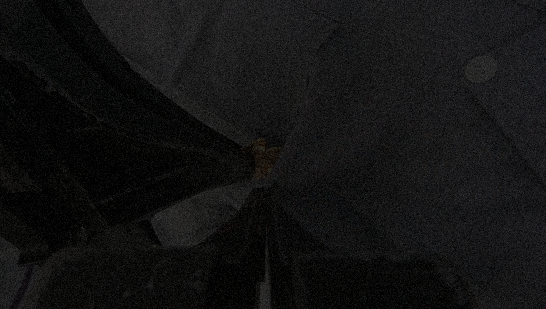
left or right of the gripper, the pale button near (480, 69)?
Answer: right
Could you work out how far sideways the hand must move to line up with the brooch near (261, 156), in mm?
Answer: 3 mm to the left
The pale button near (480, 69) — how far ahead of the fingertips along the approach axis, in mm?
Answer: 35 mm
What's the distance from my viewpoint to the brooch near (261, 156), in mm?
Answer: 161 mm
